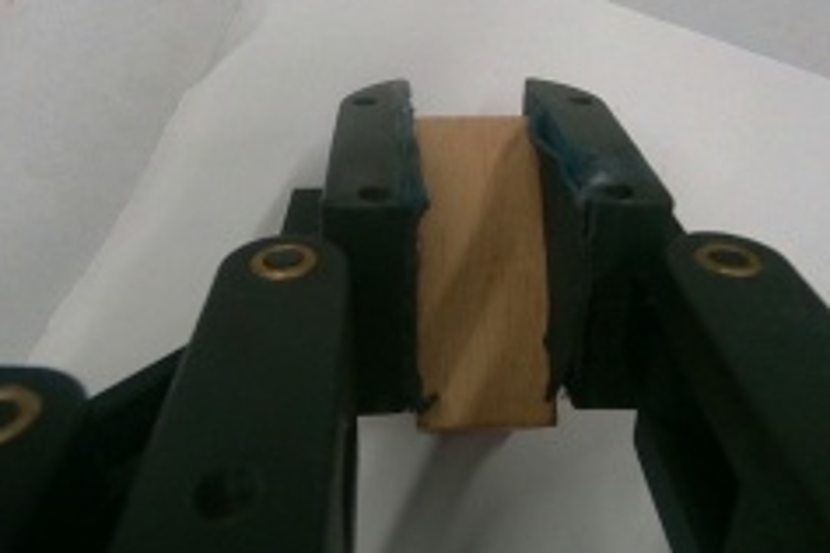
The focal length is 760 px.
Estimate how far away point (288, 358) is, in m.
0.06
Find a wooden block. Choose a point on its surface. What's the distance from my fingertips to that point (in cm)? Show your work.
Where the fingertips would meet: at (461, 167), depth ≈ 10.8 cm
Wooden block: at (481, 243), depth ≈ 9.2 cm
Ahead = object depth - fingertip depth = 9.2 - 10.8 = -1.6 cm
Right of the fingertips ≈ 0.2 cm
Down from the fingertips ≈ 1.0 cm
Total distance = sqrt(ahead^2 + right^2 + down^2) = sqrt((-1.6)^2 + 0.2^2 + 1.0^2) = 1.9 cm
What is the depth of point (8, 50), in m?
0.12
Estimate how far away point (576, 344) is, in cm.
8.3
